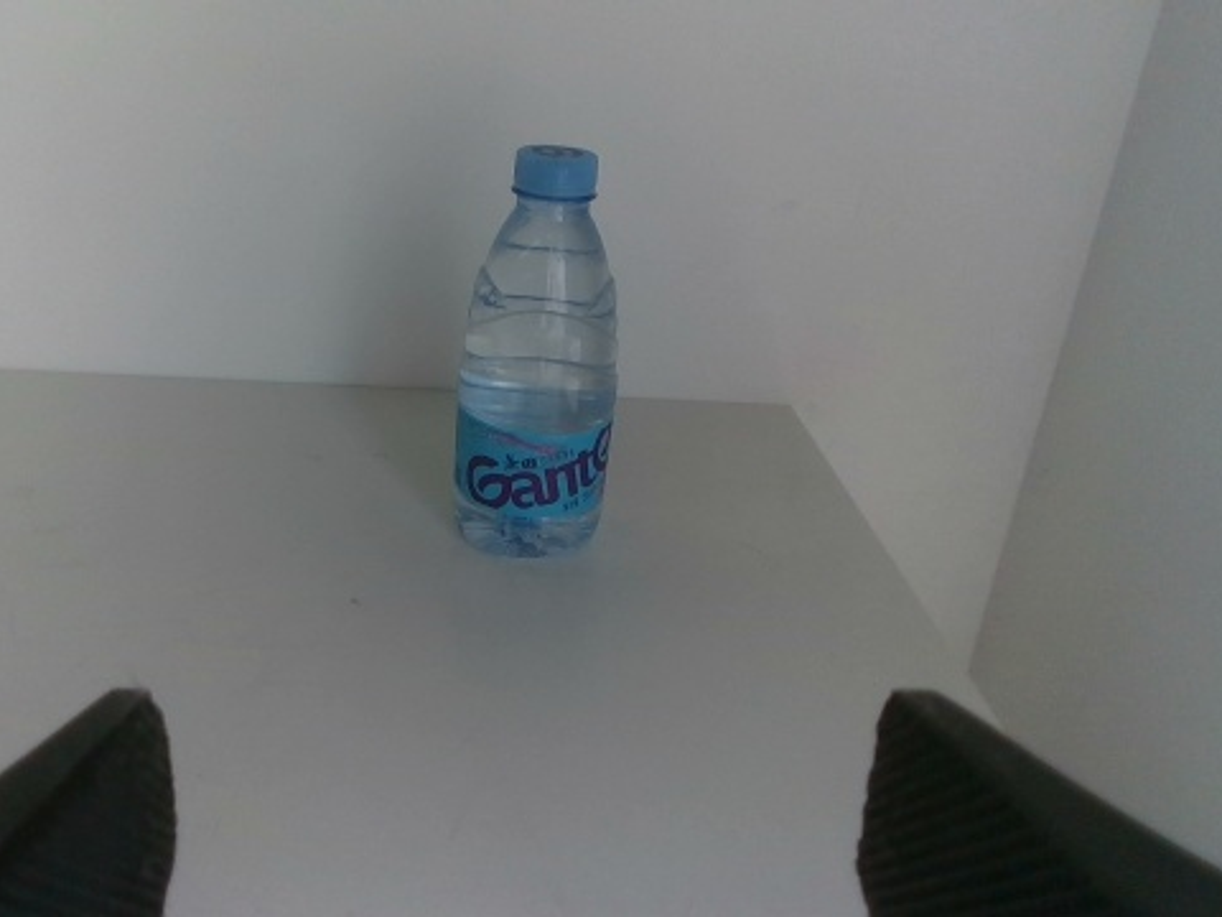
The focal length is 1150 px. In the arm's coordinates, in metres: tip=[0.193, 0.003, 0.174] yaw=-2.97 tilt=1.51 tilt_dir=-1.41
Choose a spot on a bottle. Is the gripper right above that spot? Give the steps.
Bottle: at (543, 322)
Going straight down, the gripper lands: below the image
Error right in the image ≈ 0.029 m
Error up in the image ≈ 0.355 m
Image right, in the arm's axes = (cos(yaw), sin(yaw)) = (cos(-2.97), sin(-2.97)) = (-0.985, -0.171)
Image up, in the arm's axes = (-sin(yaw), cos(yaw)) = (0.171, -0.985)
Move = error right * image right + error up * image up = 0.029 * (-0.985, -0.171) + 0.355 * (0.171, -0.985) = (0.032, -0.355) m
New position = tip + move = (0.193, 0.003) + (0.032, -0.355) = (0.225, -0.352) m
Length of the move = sqrt(0.032^2 + (-0.355)^2) = 0.356 m
Lined up (within 0.02 m)? 0.356 >= 0.02, so no
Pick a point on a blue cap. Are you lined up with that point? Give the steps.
Blue cap: at (553, 166)
Going straight down, the gripper lands: below the image
Error right in the image ≈ 0.029 m
Error up in the image ≈ 0.370 m
Image right, in the arm's axes = (cos(yaw), sin(yaw)) = (cos(-2.97), sin(-2.97)) = (-0.985, -0.171)
Image up, in the arm's axes = (-sin(yaw), cos(yaw)) = (0.171, -0.985)
Move = error right * image right + error up * image up = 0.029 * (-0.985, -0.171) + 0.370 * (0.171, -0.985) = (0.035, -0.369) m
New position = tip + move = (0.193, 0.003) + (0.035, -0.369) = (0.228, -0.366) m
Length of the move = sqrt(0.035^2 + (-0.369)^2) = 0.371 m
Lined up (within 0.02 m)? 0.371 >= 0.02, so no
